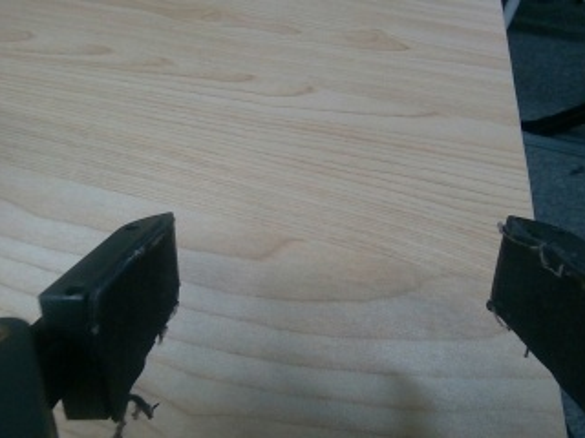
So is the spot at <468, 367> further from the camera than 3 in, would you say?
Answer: yes
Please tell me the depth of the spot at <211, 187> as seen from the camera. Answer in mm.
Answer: about 164 mm
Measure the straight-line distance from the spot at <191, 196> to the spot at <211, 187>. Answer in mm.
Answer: about 9 mm
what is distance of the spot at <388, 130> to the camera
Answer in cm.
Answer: about 19.3 cm
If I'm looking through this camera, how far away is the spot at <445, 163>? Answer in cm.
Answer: about 18.0 cm
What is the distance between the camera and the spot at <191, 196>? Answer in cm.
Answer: about 16.1 cm
